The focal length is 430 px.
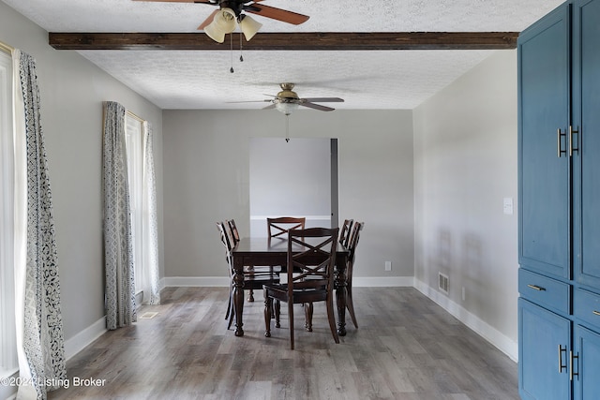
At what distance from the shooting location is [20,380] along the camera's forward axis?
8.73 ft

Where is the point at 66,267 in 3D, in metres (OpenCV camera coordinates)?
(-1.80, 0.52, 3.34)

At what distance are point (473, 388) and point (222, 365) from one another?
5.69ft

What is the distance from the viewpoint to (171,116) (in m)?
6.10

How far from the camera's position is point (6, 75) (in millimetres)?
2695

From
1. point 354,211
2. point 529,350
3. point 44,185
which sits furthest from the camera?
point 354,211

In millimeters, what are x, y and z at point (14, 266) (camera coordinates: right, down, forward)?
(-1759, 410, 2678)

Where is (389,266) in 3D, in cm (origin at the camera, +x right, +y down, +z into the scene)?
(126, 94, 612)

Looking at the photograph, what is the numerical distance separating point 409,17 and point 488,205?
5.85 feet

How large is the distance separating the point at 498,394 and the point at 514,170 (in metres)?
1.62

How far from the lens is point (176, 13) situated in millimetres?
2812

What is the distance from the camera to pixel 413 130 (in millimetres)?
6094

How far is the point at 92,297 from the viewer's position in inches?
150

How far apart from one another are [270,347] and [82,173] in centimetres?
213

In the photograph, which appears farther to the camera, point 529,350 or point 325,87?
point 325,87

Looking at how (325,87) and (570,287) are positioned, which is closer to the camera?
(570,287)

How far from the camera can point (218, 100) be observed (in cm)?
545

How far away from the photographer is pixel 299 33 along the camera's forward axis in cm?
315

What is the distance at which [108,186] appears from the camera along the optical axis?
4000 mm

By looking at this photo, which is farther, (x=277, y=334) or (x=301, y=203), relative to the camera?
(x=301, y=203)

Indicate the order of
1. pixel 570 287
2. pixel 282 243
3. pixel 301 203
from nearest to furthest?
pixel 570 287 → pixel 282 243 → pixel 301 203

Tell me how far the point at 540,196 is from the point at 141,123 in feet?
14.4

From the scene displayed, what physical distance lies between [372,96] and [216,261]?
3080mm
